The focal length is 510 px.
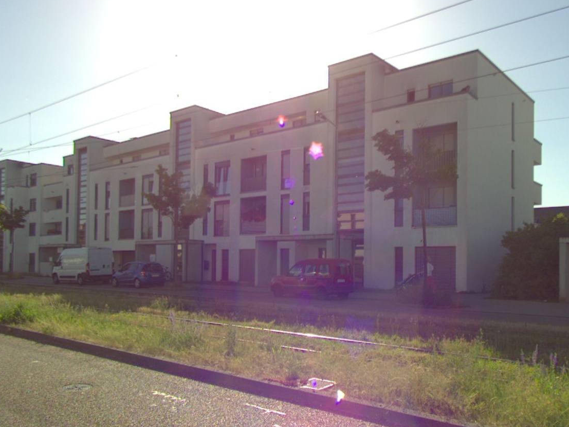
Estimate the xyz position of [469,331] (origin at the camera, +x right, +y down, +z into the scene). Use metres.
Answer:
(4.20, 2.59, 11.43)

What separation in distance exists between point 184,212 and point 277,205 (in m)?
7.38

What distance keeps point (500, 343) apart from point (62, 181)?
60.9 meters

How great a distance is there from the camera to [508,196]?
3034 cm

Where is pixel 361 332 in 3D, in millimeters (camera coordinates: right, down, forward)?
(1698, 2545, 11185)

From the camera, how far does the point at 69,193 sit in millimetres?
52191

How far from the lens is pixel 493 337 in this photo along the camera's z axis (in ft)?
32.8

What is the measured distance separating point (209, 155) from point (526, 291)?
80.1ft

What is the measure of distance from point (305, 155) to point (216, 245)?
975cm

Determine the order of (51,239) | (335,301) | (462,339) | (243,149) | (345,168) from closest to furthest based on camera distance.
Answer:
(462,339) → (335,301) → (345,168) → (243,149) → (51,239)

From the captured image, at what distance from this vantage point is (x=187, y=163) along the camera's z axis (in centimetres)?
4035

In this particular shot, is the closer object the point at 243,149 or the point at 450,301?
the point at 450,301

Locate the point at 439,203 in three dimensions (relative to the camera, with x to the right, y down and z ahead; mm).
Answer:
(8464, -511, 27941)

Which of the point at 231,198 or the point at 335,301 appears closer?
the point at 335,301

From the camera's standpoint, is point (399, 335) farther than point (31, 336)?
Yes

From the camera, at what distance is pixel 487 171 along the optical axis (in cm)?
2790

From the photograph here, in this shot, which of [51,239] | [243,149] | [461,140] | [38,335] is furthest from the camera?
[51,239]

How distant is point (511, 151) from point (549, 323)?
811 inches

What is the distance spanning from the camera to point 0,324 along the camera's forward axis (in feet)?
34.9

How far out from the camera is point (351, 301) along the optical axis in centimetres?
2182

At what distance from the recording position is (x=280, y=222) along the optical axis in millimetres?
33436

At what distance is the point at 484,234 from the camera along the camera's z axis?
27.1 meters

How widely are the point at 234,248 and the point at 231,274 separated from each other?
178 centimetres
